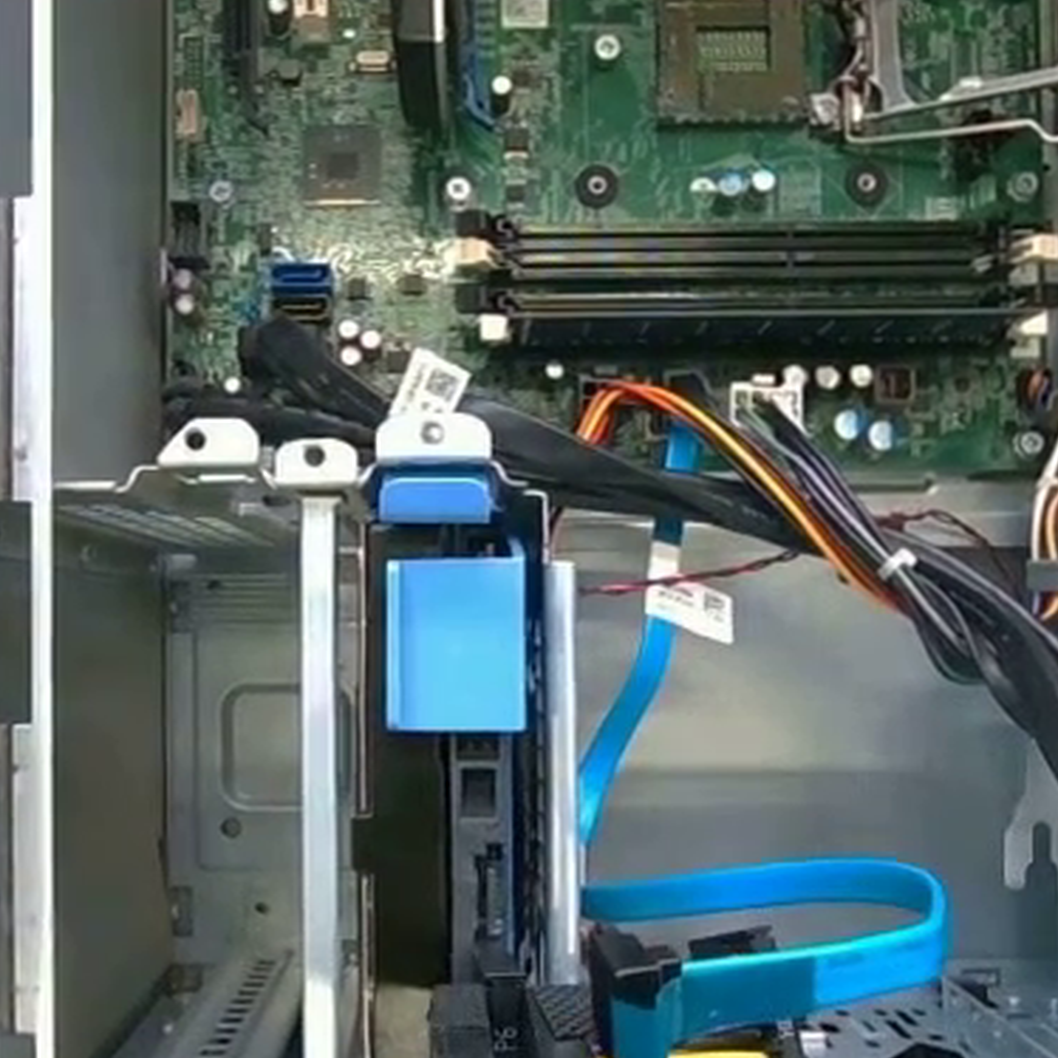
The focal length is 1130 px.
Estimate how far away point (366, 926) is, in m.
0.17
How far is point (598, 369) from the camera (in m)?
0.29
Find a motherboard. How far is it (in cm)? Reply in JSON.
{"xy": [530, 145], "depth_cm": 31.2}
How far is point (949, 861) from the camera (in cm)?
32.5
